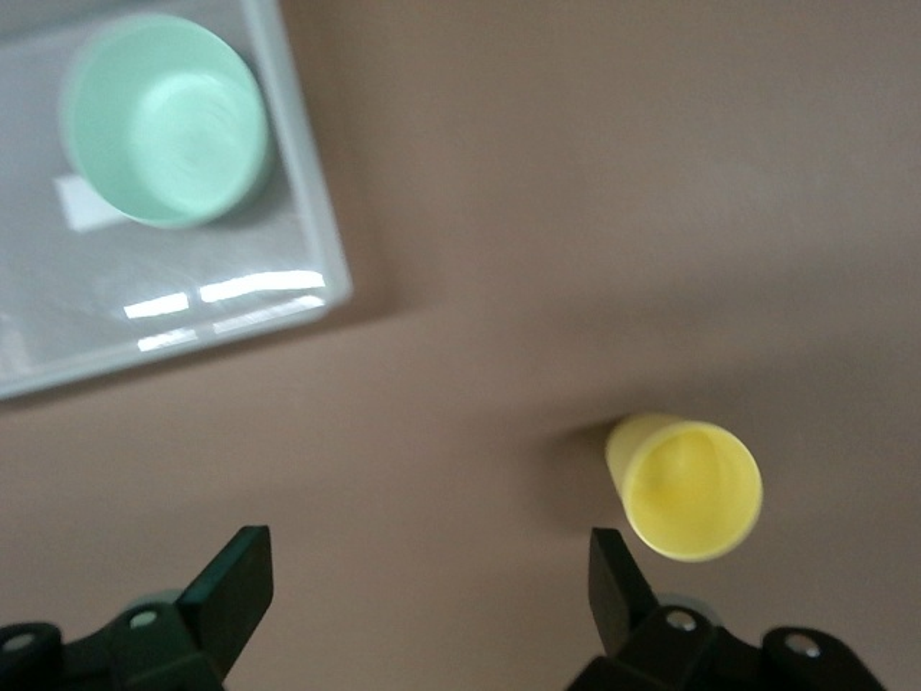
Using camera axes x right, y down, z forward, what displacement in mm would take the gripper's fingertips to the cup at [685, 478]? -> (158, 23, 207)
